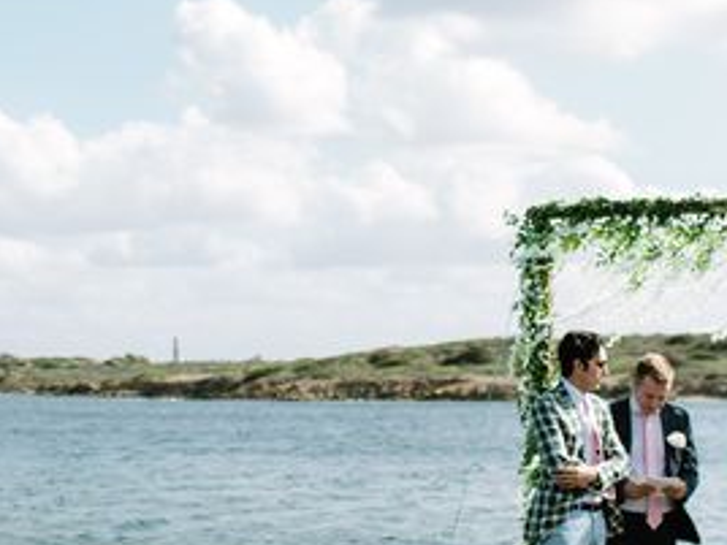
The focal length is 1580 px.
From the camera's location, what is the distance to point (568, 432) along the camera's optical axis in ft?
34.6

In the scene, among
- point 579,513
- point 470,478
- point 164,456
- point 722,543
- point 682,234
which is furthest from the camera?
point 164,456

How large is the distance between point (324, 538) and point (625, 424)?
22.1 m

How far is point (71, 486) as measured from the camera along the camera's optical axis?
50042 mm

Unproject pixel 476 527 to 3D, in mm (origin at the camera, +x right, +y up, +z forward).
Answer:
(2422, -5508, 34716)

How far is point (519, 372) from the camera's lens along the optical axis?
13181 mm

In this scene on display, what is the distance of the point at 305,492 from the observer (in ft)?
150

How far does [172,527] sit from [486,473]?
81.1 ft

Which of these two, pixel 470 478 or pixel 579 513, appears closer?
pixel 579 513

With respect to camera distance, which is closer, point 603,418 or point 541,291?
point 603,418

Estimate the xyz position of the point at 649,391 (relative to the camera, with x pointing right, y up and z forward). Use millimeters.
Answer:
(1931, -803, 10842)

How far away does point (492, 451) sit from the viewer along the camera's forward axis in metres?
74.7

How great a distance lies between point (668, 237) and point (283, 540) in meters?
20.4

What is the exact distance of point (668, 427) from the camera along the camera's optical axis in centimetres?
1104

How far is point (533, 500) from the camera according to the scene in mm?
11333

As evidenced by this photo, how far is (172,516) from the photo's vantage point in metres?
38.1

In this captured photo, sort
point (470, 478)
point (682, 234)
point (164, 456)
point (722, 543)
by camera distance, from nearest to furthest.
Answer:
point (682, 234)
point (722, 543)
point (470, 478)
point (164, 456)

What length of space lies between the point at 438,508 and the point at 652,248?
28607mm

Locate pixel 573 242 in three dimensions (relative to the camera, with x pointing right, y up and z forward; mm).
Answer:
(1724, 248, 13085)

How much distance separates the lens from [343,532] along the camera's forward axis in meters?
33.9

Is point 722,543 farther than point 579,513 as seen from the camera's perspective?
Yes

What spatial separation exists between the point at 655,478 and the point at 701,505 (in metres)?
30.3

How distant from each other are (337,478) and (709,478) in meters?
11.7
